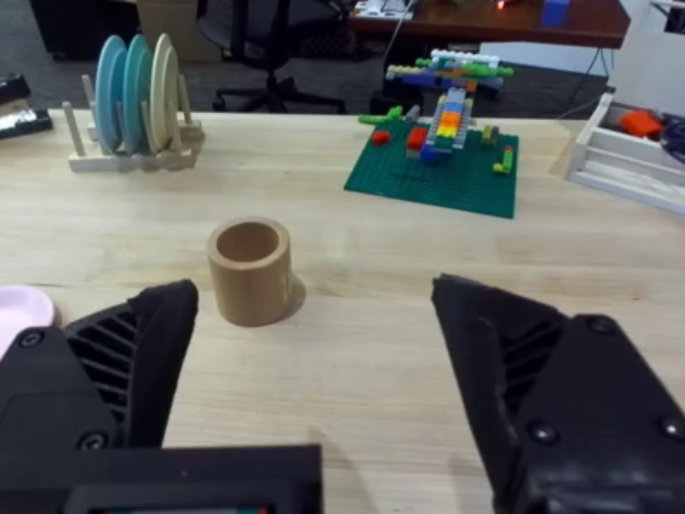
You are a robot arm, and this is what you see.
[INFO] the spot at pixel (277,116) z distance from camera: 63.3 centimetres
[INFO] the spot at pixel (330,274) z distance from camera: 42.1 centimetres
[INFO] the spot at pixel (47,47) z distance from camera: 306.2 centimetres
